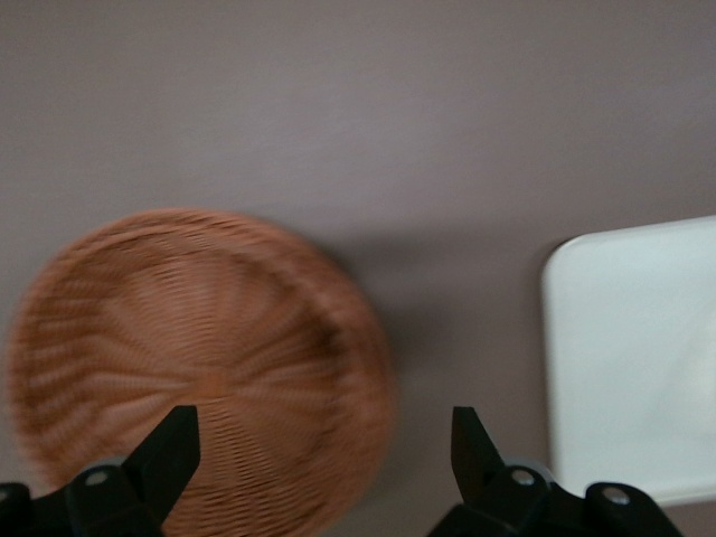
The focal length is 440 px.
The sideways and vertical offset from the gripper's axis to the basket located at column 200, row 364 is 12.3 cm to the left and 5.7 cm down.
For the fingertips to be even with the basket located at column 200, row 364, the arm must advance 19.8 cm.
